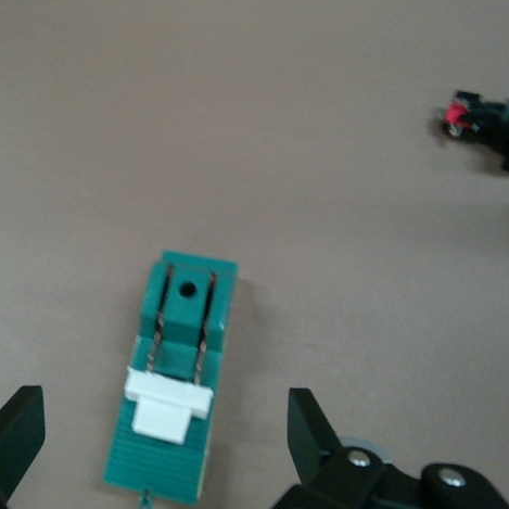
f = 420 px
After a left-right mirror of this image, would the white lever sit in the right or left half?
right
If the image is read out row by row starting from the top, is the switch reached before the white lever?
yes
